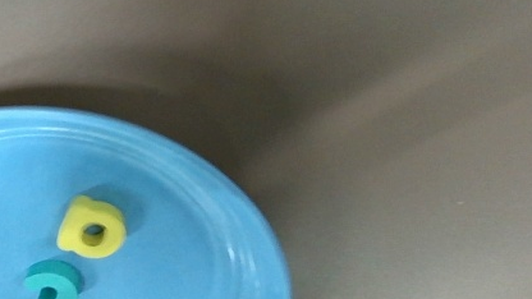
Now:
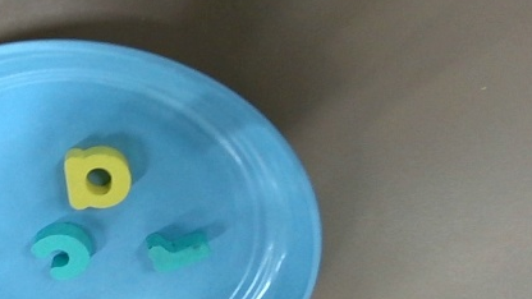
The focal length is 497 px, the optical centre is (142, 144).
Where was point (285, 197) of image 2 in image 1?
[272, 267]
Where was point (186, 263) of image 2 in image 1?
out of view
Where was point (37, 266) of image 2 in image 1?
[25, 297]
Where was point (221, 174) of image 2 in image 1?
[213, 237]
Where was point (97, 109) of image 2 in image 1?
[99, 166]
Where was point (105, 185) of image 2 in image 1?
[98, 237]
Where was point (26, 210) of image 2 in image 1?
[18, 249]
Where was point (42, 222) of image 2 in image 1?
[33, 261]
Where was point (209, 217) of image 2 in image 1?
[196, 274]
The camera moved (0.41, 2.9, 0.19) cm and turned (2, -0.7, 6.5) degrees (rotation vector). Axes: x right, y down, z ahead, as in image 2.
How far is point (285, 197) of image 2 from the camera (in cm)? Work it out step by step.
In image 1: (272, 267)
Lens distortion: small
Without the rotation = (272, 267) rotated by (-2, 0.7, -6.5) degrees = (294, 270)
Parallax in y = 270 - 197 = 73 px
Pixels from centre = 270 - 144 = 126 px
Depth = (focal length * move down - pixels from centre * move ahead) / parallax = (497 * 2.9 - 126 * 0.19) / 73 = (1441.3 - 23.94) / 73 = 1417.36 / 73 = 19.4 cm
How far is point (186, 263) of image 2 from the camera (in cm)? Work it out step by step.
In image 1: out of view, so can't triangulate
Depth by eye ≈ 21.9 cm
